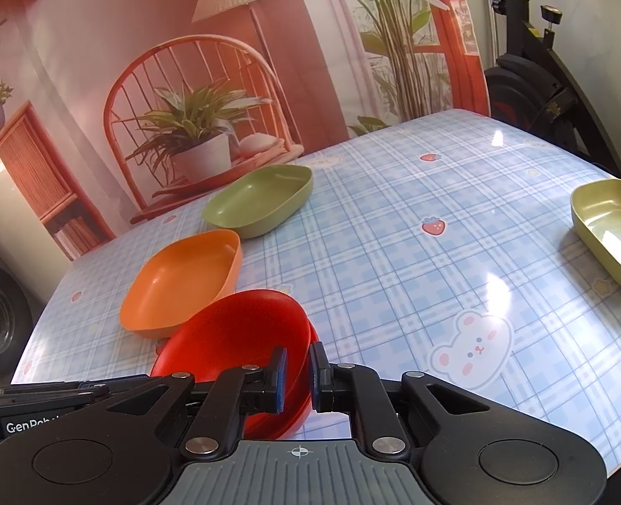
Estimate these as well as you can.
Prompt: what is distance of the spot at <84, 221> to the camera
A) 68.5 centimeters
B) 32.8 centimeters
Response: A

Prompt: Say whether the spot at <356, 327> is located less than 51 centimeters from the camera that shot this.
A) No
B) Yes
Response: B

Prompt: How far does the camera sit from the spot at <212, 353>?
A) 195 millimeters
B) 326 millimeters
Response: A

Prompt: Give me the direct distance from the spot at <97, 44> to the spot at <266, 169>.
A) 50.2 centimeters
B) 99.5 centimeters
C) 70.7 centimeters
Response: A

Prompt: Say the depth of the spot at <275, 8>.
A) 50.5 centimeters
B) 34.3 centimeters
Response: A

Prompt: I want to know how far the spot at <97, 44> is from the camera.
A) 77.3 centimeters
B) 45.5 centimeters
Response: B

